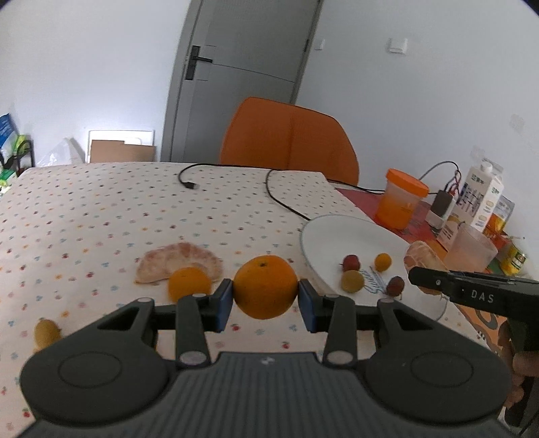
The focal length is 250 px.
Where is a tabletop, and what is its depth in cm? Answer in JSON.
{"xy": [101, 216], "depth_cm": 27.6}
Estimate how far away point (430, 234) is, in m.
0.525
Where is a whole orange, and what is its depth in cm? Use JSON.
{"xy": [265, 287], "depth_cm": 13.5}
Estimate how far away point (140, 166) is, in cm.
43.0
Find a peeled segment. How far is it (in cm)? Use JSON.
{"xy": [421, 257], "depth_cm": 21.3}
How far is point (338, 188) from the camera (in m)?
0.602
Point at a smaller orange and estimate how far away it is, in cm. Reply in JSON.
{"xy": [189, 284], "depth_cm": 19.6}
